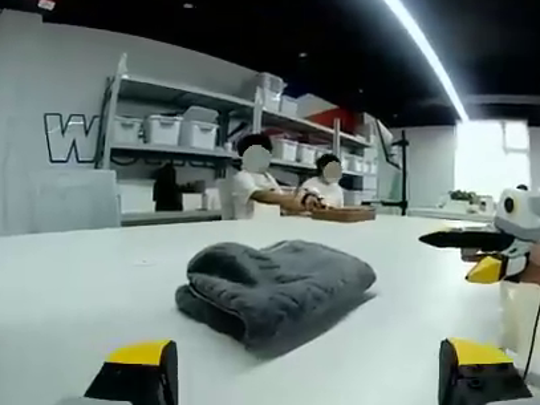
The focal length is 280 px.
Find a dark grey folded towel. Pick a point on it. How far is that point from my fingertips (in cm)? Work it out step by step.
Where the fingertips would meet: pixel (300, 329), depth ≈ 12.4 cm
Dark grey folded towel: pixel (281, 280), depth ≈ 31.9 cm
Ahead = object depth − fingertip depth = 31.9 − 12.4 = 19.5 cm
Right of the fingertips ≈ -2.6 cm
Down from the fingertips ≈ 1.8 cm
Total distance = √(ahead² + right² + down²) = √(19.5² + (-2.6)² + 1.8²) = 19.8 cm
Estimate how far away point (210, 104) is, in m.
2.608
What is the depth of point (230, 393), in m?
0.181
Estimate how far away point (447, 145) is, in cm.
526.0
